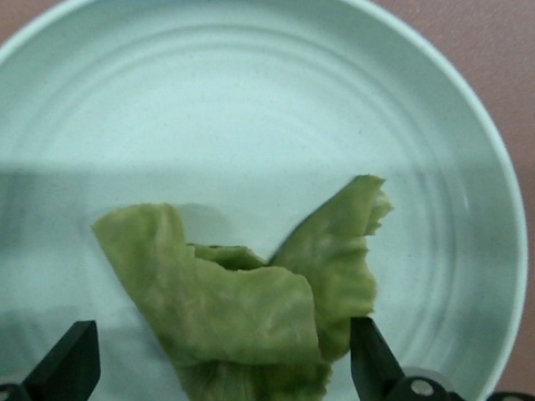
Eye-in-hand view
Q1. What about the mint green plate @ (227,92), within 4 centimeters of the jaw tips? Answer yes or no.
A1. No

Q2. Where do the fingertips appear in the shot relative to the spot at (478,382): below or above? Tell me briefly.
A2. In the shot, the fingertips are above the spot at (478,382).

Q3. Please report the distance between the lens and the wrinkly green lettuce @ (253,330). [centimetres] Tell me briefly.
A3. The depth is 12.7 centimeters.

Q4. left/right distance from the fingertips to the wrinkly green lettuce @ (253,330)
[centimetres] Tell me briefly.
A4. My estimate is 1.0 centimeters right.

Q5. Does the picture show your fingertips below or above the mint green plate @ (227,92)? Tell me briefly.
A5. The fingertips appear below the mint green plate @ (227,92) in the picture.

